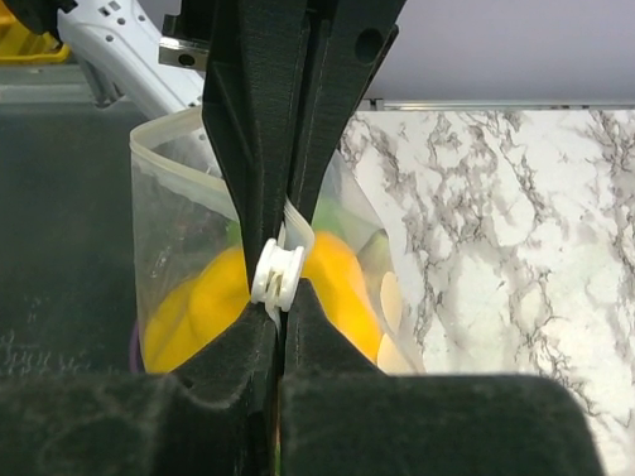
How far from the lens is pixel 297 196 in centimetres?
14.5

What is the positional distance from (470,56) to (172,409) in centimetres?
71.0

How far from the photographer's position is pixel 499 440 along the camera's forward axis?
0.03 meters

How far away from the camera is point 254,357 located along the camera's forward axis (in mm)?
86

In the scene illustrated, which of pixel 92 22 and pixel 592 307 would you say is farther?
pixel 592 307

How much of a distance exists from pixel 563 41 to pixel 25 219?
2.343 ft

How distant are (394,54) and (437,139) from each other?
0.440 feet

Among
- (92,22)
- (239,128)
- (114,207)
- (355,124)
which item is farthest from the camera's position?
(355,124)

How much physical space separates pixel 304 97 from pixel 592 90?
2.336 ft

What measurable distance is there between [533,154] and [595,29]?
185 mm

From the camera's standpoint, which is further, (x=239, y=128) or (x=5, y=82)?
(x=5, y=82)

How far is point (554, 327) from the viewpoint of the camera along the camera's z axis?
1.603 feet

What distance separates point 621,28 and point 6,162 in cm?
81.4

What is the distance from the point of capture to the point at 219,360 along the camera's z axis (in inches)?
3.33

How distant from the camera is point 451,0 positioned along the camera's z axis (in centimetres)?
59.9

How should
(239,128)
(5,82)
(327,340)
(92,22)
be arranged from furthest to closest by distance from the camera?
1. (5,82)
2. (92,22)
3. (239,128)
4. (327,340)

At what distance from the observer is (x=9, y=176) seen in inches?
24.54

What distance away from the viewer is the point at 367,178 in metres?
0.60

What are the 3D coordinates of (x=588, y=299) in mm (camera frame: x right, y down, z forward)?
(275, 63, 504)

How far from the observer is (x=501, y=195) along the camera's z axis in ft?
1.91

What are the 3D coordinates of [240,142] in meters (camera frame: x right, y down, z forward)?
(-0.023, -0.029, 0.150)

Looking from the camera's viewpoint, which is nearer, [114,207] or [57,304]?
[57,304]

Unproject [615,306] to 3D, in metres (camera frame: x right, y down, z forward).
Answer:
(0.300, 0.068, 0.499)
